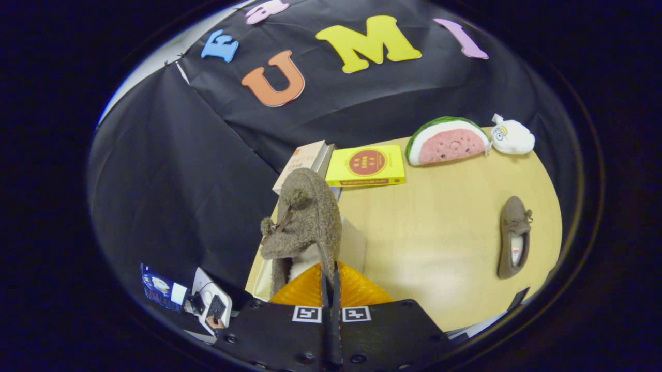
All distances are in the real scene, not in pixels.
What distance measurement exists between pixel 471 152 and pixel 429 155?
166 mm

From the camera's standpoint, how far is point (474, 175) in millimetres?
391

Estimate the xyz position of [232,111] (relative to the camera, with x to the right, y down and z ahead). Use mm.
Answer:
(-643, -551, 776)

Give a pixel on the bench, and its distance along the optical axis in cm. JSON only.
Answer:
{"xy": [439, 227], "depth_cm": 35.9}

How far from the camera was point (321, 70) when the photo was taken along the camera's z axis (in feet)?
1.800

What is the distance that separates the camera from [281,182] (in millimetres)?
633

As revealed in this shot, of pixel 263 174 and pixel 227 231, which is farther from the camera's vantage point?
pixel 263 174

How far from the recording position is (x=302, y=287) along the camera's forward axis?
92mm

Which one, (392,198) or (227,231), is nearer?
(392,198)

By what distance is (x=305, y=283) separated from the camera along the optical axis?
9.9 cm

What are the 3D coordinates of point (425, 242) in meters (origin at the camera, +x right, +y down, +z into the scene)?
(0.224, 0.153, 0.351)

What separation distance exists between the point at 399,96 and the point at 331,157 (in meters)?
0.444

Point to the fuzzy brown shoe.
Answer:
(302, 222)

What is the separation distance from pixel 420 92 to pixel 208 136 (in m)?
1.198

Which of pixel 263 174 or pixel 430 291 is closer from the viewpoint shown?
pixel 430 291

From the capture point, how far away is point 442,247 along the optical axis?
12.51 inches

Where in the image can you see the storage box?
(352, 248)

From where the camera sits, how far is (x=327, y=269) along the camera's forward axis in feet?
0.378

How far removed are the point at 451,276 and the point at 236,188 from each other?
115.2 centimetres

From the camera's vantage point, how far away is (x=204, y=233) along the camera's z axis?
75.3cm
